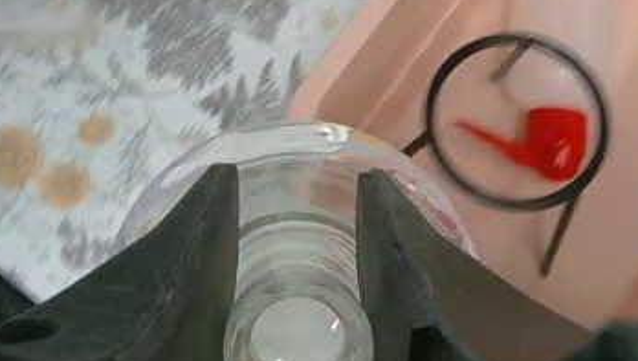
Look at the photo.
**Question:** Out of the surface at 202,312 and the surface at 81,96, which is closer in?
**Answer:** the surface at 202,312

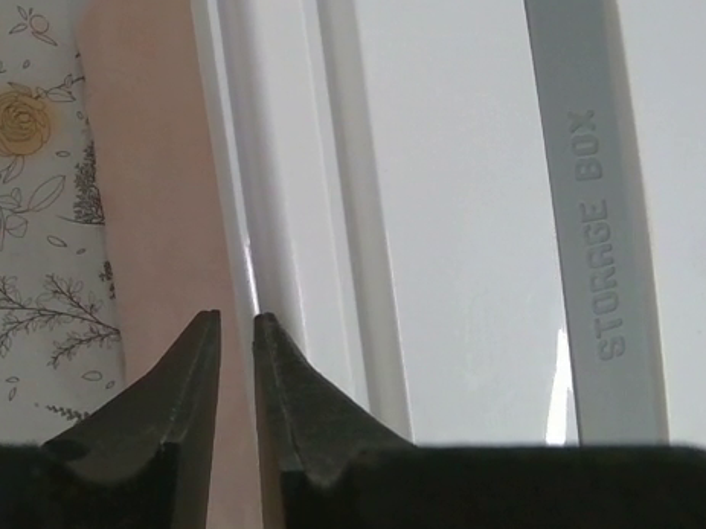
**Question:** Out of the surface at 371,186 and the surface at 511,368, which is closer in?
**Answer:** the surface at 371,186

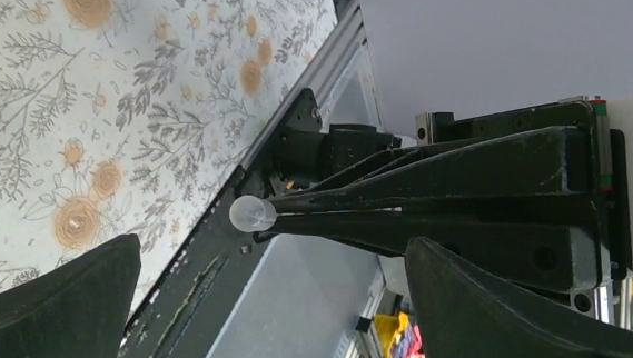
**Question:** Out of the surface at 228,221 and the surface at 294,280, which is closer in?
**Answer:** the surface at 228,221

